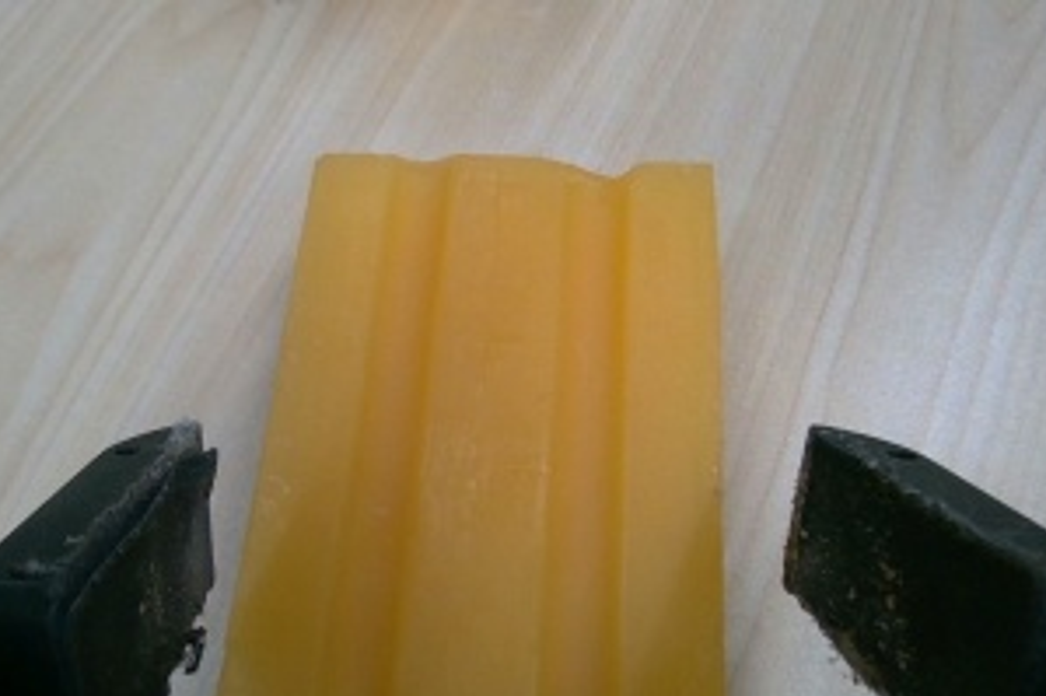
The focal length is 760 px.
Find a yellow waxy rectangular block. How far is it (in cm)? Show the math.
Pixel: (474, 683)
Opposite edges: (260, 477), (717, 505)
Size in the image = √((717 − 260)² + (505 − 477)²) = 458 px
Physical size ≈ 6.8 cm
Distance from the camera = focal length × physical size / size in the image = 760 × 6.8 / 458 = 11.3 cm
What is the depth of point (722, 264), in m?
0.157
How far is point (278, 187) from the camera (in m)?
0.173
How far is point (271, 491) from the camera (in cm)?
11.6
